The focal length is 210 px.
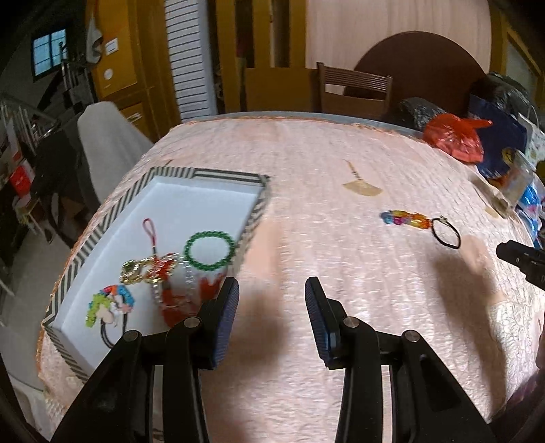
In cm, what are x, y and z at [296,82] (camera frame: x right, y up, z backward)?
(11.4, 70.8, -82.9)

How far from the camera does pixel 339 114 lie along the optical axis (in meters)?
0.843

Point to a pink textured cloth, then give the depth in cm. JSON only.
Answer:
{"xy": [340, 273], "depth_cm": 22.5}

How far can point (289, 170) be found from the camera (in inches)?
14.31

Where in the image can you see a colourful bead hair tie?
[109, 303]

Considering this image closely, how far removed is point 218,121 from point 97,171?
1.797 ft

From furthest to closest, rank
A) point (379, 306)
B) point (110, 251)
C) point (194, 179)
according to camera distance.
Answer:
point (194, 179) → point (110, 251) → point (379, 306)

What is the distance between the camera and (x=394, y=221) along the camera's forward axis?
27.7cm

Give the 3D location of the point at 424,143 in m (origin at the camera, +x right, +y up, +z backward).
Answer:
(0.479, 0.270, -0.494)

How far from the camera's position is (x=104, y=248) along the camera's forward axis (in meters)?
0.245

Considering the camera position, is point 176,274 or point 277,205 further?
point 277,205

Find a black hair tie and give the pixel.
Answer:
(446, 233)

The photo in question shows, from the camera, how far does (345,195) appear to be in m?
0.318

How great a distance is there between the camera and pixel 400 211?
290 mm

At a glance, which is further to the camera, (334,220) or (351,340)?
(334,220)

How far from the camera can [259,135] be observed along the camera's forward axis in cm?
47.0

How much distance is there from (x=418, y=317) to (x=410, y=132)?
0.649 metres

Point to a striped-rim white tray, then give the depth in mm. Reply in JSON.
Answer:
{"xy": [204, 177], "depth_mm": 314}

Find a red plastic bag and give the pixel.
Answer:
[455, 138]

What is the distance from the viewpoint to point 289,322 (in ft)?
0.621

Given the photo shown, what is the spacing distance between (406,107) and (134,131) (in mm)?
1202

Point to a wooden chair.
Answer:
(354, 88)

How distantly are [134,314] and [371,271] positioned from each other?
0.280m
